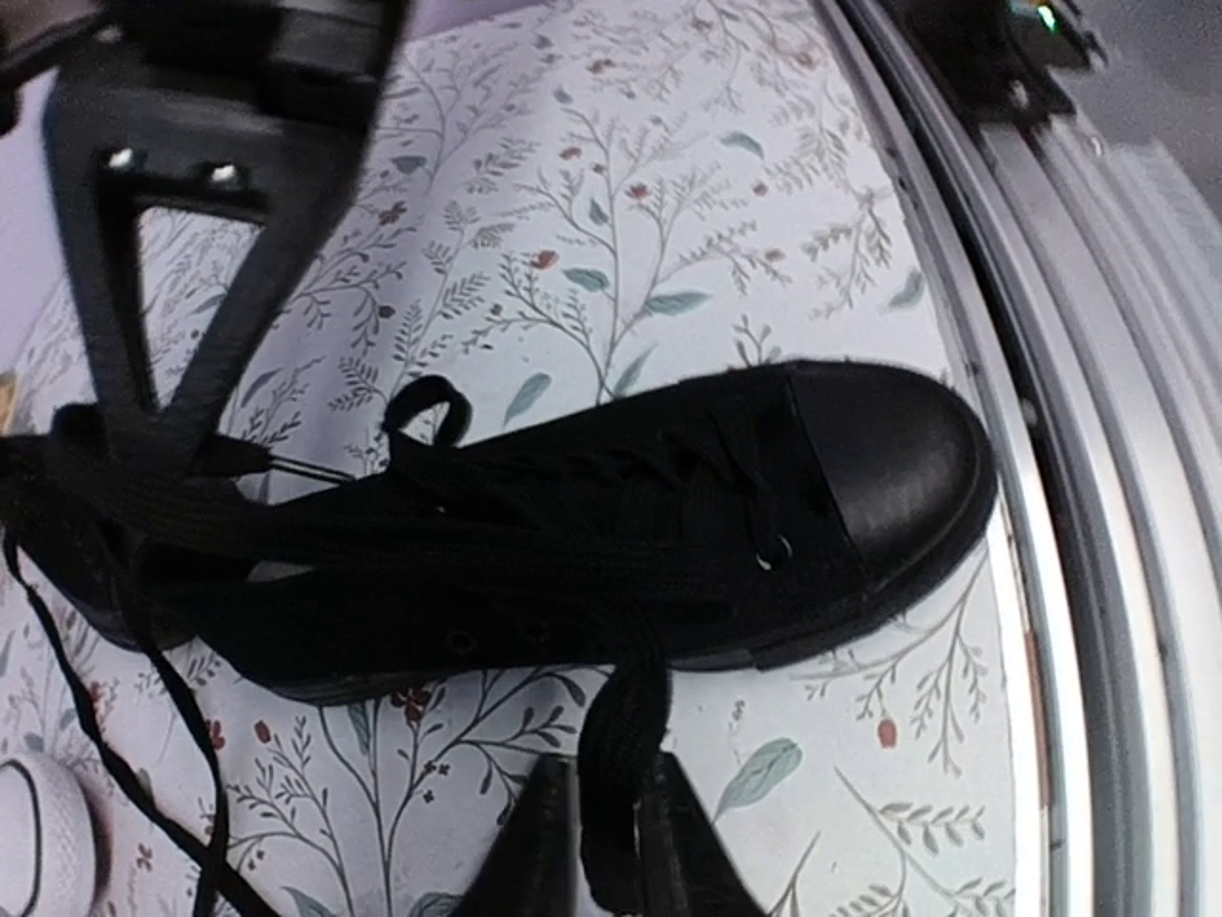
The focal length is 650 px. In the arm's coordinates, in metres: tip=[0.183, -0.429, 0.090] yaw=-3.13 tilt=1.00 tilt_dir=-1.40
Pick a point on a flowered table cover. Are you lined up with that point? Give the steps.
Flowered table cover: at (621, 199)
Spot straight below the gripper: (679, 786)
Gap right in the image ≈ -0.013 m
Gap up in the image ≈ 0.244 m
Image right, in the arm's axes = (cos(yaw), sin(yaw)) = (cos(-3.13), sin(-3.13)) = (-1.000, -0.012)
Image up, in the arm's axes = (-sin(yaw), cos(yaw)) = (0.012, -1.000)
Move = gap right × image right + gap up × image up = -0.013 × (-1.000, -0.012) + 0.244 × (0.012, -1.000) = (0.016, -0.244) m
Target = tip + move = (0.183, -0.429) + (0.016, -0.244) = (0.199, -0.673) m
Length of the move = √(0.016² + (-0.244)²) = 0.245 m
Lined up (within 0.02 m)? 0.245 ≥ 0.02, so no
